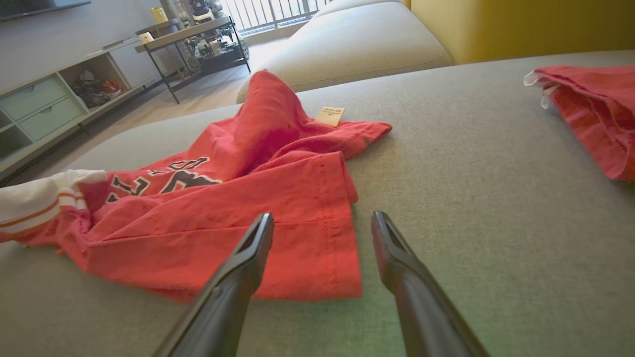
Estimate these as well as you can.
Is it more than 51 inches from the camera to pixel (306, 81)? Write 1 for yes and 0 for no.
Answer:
0
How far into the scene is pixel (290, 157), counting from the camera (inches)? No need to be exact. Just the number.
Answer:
7
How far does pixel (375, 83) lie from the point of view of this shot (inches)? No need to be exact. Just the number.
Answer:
14
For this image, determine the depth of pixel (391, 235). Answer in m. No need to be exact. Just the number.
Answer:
0.09
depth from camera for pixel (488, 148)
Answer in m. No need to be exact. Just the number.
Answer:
0.19
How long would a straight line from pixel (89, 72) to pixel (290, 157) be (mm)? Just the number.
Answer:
2961
